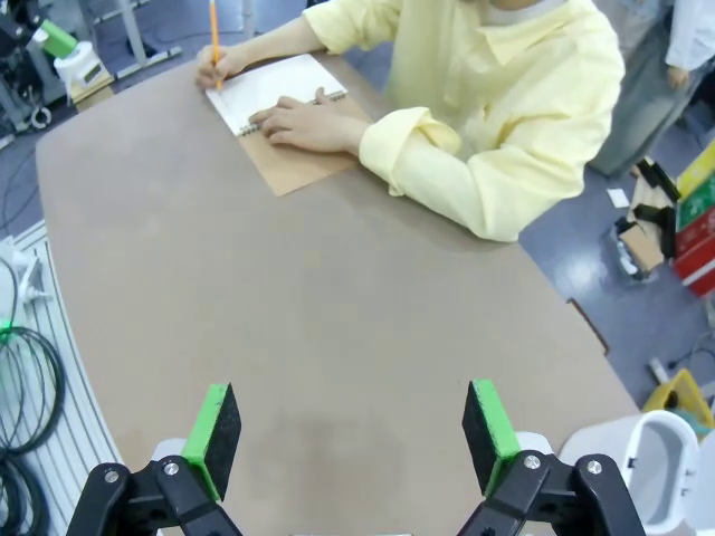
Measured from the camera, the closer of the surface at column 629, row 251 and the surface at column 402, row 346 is the surface at column 402, row 346.
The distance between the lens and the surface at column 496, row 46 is 50 cm.
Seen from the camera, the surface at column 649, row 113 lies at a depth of 139 cm.
